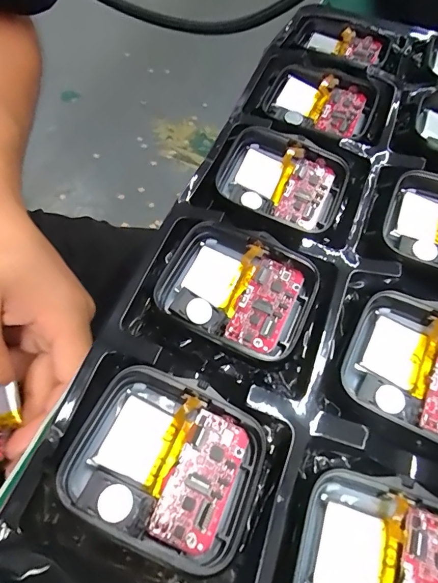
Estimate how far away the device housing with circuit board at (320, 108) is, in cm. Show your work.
Edge pixels: (265, 94), (367, 128)
Physical size ≈ 4.4 cm
Size in pixels = √((367 - 265)² + (128 - 94)²) = 108 px
Focal length ≈ 390 px
Depth = focal length · physical size / size in pixels = 390 · 4.4 / 108 = 15.9 cm
